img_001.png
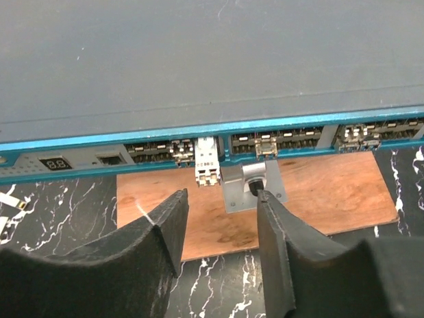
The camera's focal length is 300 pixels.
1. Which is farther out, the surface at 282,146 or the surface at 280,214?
the surface at 282,146
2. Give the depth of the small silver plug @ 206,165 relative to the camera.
17.3 cm
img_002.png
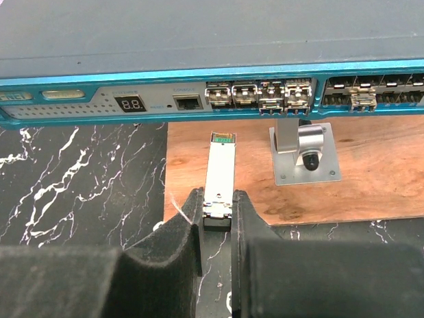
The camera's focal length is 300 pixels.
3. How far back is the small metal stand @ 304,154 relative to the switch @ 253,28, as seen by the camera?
24.3 cm
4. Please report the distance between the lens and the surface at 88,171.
51.7 cm
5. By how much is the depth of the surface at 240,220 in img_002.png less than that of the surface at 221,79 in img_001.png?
9.5 cm
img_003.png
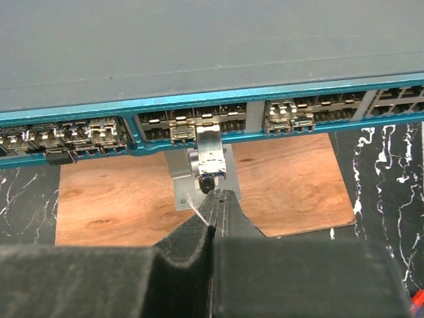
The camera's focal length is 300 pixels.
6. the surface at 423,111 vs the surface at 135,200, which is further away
the surface at 135,200
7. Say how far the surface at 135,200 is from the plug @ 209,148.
32.0 cm
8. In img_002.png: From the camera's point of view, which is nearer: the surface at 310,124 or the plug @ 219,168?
the plug @ 219,168
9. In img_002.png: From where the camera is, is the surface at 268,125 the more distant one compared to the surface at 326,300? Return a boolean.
true
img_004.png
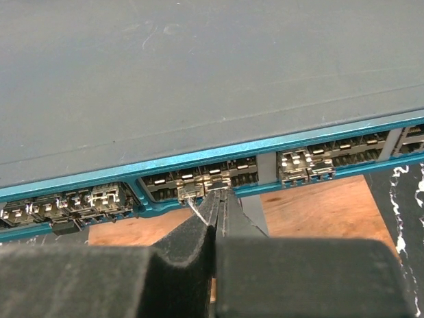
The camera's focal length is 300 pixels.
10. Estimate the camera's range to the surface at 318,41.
17.9 cm
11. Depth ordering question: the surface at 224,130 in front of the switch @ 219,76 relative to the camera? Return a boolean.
true
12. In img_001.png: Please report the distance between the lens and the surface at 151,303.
8.3 cm
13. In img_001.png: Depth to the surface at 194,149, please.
18.1 cm
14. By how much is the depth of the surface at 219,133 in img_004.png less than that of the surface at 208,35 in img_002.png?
2.4 cm
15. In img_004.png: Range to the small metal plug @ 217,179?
15.6 cm
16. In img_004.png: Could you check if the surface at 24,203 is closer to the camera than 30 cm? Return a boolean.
true
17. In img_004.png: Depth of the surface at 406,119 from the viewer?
13.1 cm
